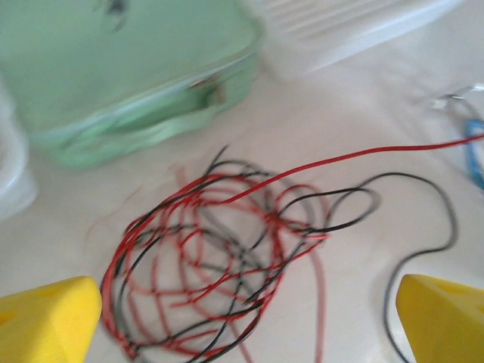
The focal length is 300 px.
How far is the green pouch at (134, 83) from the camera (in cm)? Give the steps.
Actual span ≈ 22.6 cm
Endpoints: (6, 83), (250, 83)
Apparent span = 250 - 6 = 244 px
Distance = focal length × actual span / apparent span = 300 × 22.6 / 244 = 27.8 cm
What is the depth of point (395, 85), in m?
0.397
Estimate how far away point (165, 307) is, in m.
0.285
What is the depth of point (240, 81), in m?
0.319
